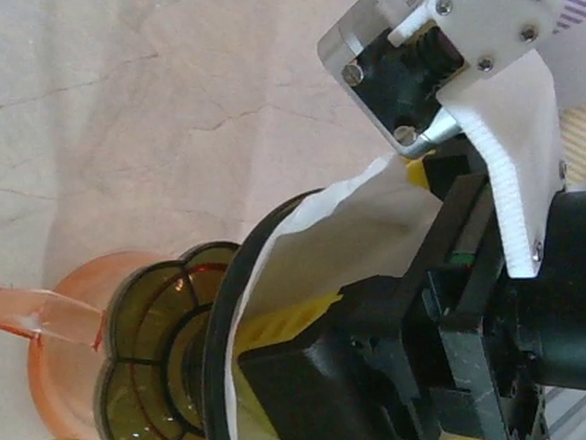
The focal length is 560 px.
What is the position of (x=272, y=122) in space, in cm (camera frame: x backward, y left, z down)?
(-37.1, 1.4, -6.4)

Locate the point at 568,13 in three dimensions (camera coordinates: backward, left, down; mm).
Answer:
(-664, -311, -234)

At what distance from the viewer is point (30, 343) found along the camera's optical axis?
243mm

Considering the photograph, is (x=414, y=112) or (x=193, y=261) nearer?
(x=414, y=112)

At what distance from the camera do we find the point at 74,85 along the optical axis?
0.934 ft

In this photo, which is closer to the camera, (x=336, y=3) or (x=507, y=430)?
(x=507, y=430)

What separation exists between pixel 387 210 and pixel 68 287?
0.163 m

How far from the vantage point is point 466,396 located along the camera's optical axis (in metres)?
0.134

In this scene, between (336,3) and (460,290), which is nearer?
(460,290)

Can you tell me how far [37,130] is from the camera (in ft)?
0.878

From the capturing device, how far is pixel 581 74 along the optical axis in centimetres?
66.1

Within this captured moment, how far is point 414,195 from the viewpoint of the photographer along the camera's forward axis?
0.604ft

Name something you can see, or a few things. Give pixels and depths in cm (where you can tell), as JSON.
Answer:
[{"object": "white coffee filter", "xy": [339, 242], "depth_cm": 17.0}, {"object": "dark olive glass dripper", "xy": [160, 398]}]

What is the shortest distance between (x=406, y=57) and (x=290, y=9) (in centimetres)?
29.9

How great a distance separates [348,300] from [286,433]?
50mm

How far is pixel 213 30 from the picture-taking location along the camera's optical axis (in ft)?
1.159

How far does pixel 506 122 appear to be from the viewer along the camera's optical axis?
129 mm

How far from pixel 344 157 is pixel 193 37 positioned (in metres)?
0.137
